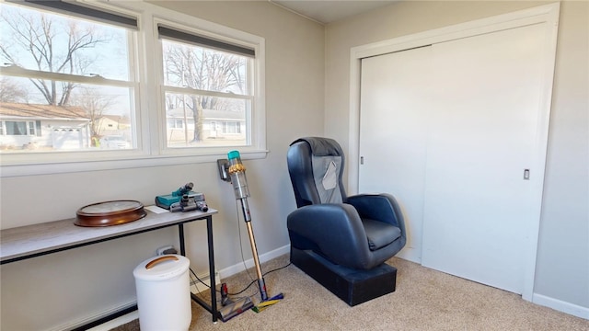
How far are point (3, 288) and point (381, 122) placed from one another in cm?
299

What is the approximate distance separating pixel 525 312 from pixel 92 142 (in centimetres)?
310

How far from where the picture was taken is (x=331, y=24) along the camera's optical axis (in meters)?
3.18

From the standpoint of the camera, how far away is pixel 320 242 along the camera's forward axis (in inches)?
85.9

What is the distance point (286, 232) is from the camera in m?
3.03

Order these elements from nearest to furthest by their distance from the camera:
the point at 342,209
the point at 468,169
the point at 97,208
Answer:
the point at 97,208 < the point at 342,209 < the point at 468,169

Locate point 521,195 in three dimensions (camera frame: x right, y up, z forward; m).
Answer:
(1.70, -0.22, 2.18)

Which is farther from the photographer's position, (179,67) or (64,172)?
(179,67)

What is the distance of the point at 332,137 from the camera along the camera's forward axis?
330 cm

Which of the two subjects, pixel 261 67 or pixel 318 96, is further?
pixel 318 96

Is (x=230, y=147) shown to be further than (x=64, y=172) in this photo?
Yes

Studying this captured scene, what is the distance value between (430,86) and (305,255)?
184cm

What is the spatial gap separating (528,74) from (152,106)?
2673mm

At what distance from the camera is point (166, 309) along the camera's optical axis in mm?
1593

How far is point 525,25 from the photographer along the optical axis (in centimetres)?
207

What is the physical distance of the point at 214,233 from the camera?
2.40 metres

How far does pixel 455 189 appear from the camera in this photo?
2.49 m

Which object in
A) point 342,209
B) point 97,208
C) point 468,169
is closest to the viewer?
point 97,208

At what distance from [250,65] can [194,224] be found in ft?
4.76

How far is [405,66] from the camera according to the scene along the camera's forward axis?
8.94 feet

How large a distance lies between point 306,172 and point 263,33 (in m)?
1.32

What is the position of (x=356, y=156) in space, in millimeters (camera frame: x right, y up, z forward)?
(672, 95, 3150)

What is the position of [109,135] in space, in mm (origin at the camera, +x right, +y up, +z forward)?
(-1209, 195, 1900)
